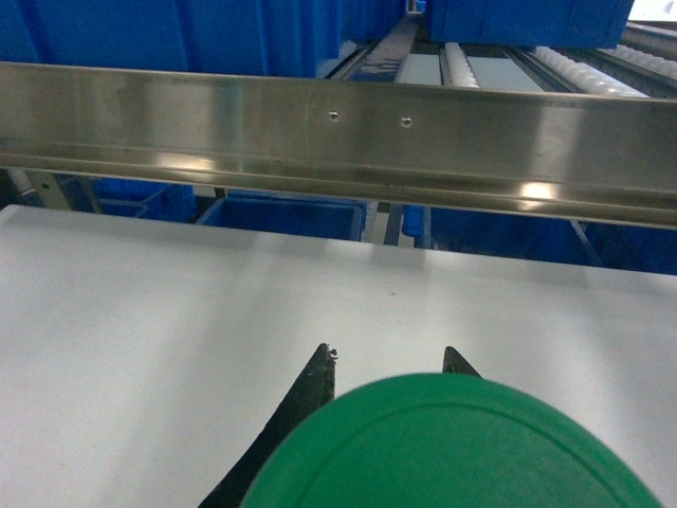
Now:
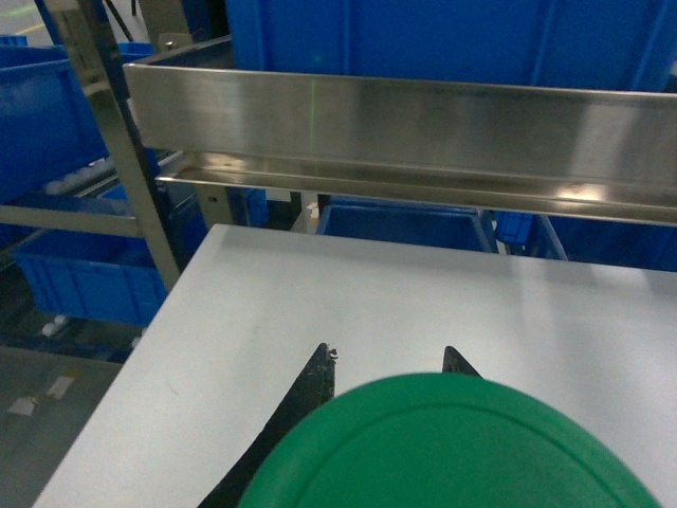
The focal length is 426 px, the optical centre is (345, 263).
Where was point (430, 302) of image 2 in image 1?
[173, 274]
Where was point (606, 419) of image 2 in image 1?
[276, 377]
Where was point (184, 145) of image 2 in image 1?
out of view
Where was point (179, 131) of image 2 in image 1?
out of view
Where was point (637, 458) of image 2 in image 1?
hidden
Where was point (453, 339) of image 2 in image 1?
[175, 306]
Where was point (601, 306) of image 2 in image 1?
[335, 277]
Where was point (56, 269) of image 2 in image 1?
out of view
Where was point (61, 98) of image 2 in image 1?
out of view
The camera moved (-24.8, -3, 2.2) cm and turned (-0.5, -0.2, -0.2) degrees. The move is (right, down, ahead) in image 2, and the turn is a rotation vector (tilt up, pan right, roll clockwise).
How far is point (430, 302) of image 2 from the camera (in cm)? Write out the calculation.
Same point in image 1: (173, 274)
Lens distortion: small
With the camera's turn undone = (173, 274) rotated by (0.5, 0.2, 0.2) degrees = (175, 270)
Shift in x = 175 - 430 = -255 px
Pixels from centre = 175 - 345 = -170 px
Depth = (focal length * move right - pixels from centre * move ahead) / shift = (426 * (-24.8) - (-170) * 2.2) / (-255) = (-10564.8 - (-374)) / (-255) = -10190.8 / (-255) = 40.0 cm
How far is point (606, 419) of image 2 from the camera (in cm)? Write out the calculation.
Same point in image 1: (276, 377)
Lens distortion: small
With the camera's turn undone = (276, 377) rotated by (0.5, 0.2, 0.2) degrees = (277, 373)
Shift in x = 277 - 606 = -329 px
Pixels from centre = 277 - 345 = -68 px
Depth = (focal length * move right - pixels from centre * move ahead) / shift = (426 * (-24.8) - (-68) * 2.2) / (-329) = (-10564.8 - (-149.6)) / (-329) = -10415.2 / (-329) = 31.7 cm
